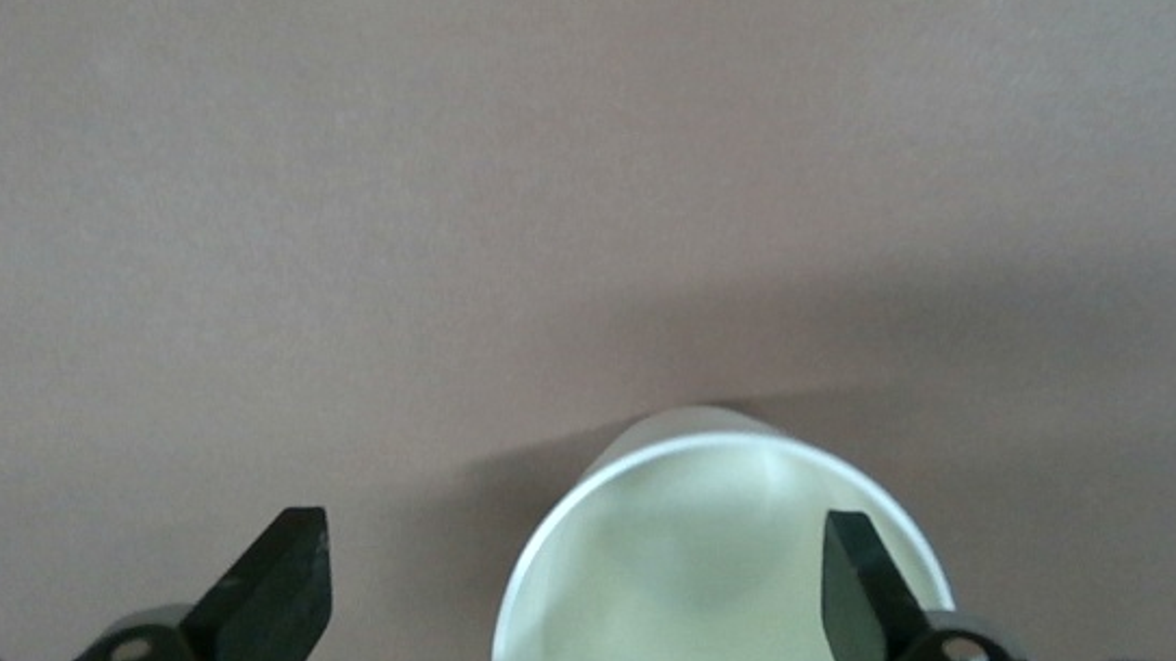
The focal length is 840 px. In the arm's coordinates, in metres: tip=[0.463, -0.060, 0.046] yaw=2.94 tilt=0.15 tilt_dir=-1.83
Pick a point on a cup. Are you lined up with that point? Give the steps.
Cup: at (657, 620)
Where the gripper would land: (586, 498)
Gap right in the image ~ 0.017 m
Gap up in the image ~ -0.030 m
Image right, in the arm's axes = (cos(yaw), sin(yaw)) = (cos(2.94), sin(2.94)) = (-0.980, 0.200)
Image up, in the arm's axes = (-sin(yaw), cos(yaw)) = (-0.200, -0.980)
Move = gap right * image right + gap up * image up = 0.017 * (-0.980, 0.200) + (-0.030) * (-0.200, -0.980) = (-0.011, 0.033) m
Target = tip + move = (0.463, -0.060) + (-0.011, 0.033) = (0.452, -0.027) m
Distance to move = sqrt((-0.011)**2 + 0.033**2) = 0.035 m
Lined up (within 0.02 m)? 0.035 >= 0.02, so no
